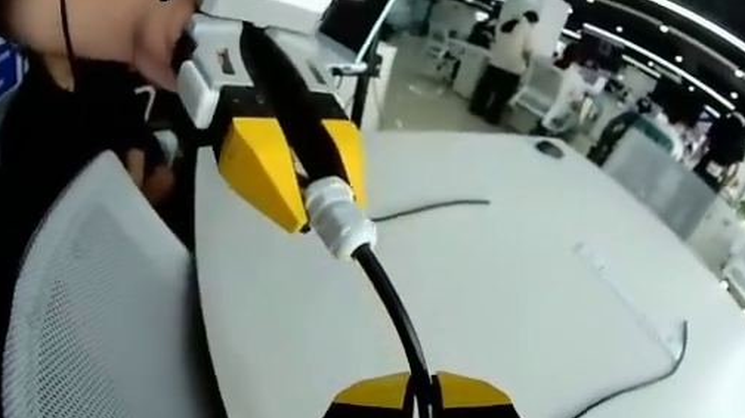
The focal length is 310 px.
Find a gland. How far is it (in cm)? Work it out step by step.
Position in the image: (337, 219)
Edge pixels: (317, 233), (359, 205)
Apparent size = sqrt((359 - 317)^2 + (233 - 205)^2) = 50 px
Physical size: about 1.8 cm
Distance = focal length * physical size / apparent size = 310 * 1.8 / 50 = 11.2 cm
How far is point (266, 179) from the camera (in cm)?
10.2
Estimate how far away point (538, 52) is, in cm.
274.5
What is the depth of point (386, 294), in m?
0.108
